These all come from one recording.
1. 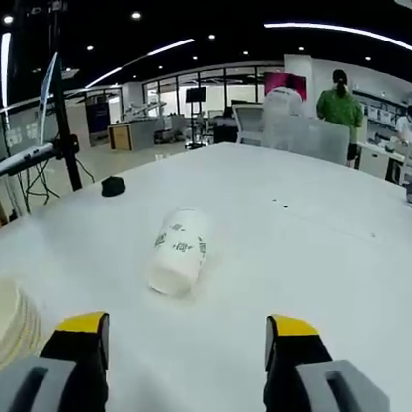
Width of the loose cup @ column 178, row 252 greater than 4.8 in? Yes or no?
No

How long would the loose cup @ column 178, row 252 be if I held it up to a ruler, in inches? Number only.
4.1

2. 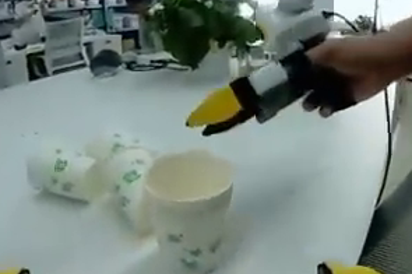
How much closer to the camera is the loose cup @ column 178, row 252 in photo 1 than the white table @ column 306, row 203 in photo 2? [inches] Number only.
5.2

